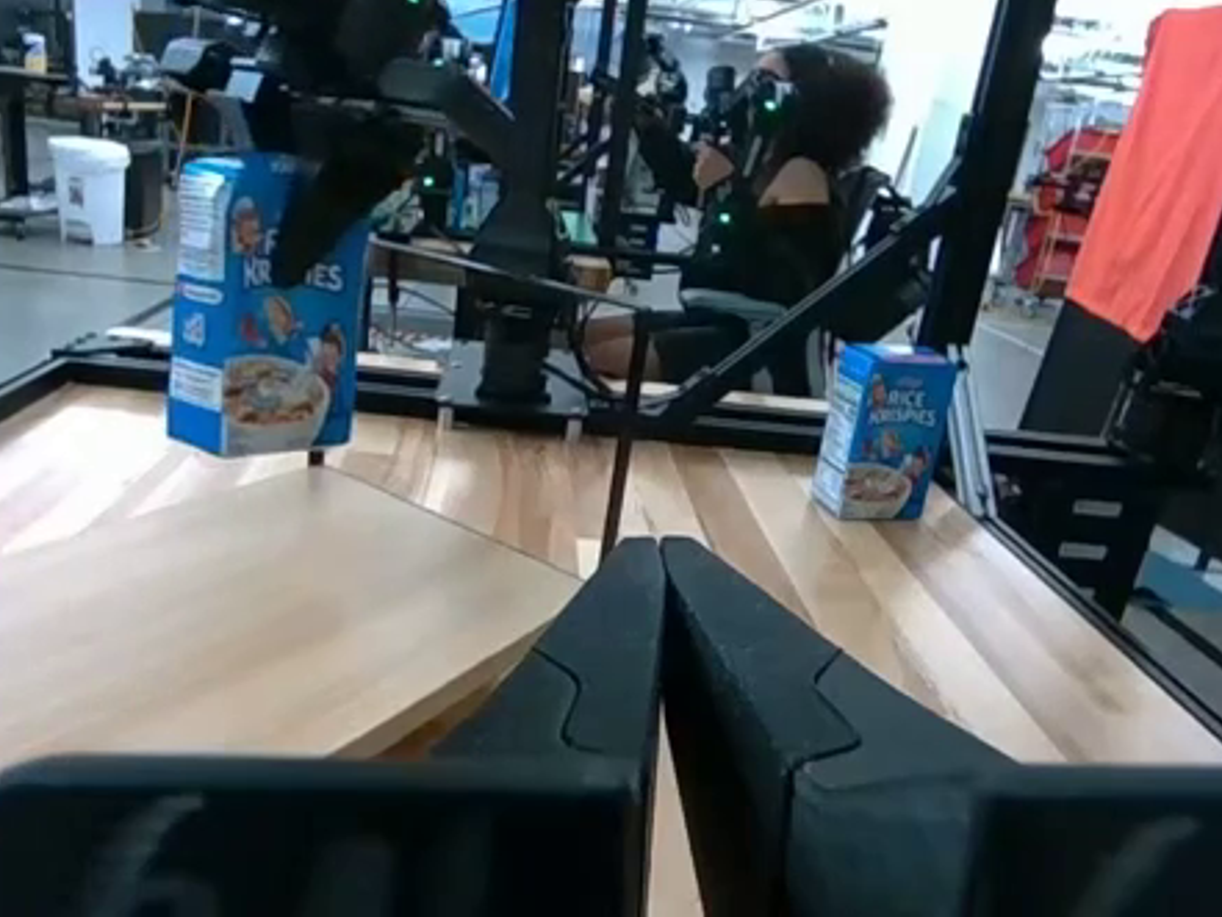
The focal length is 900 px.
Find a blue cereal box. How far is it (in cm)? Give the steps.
Location: (261, 389)
Endpoints: (260, 452), (276, 156)
Apparent span = sqrt((276 - 260)**2 + (452 - 156)**2) = 296 px
True span ~ 13.1 cm
Depth = focal length * true span / apparent span = 900 * 13.1 / 296 = 39.8 cm
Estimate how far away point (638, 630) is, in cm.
7.8
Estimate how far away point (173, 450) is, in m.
0.63
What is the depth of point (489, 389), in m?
0.76
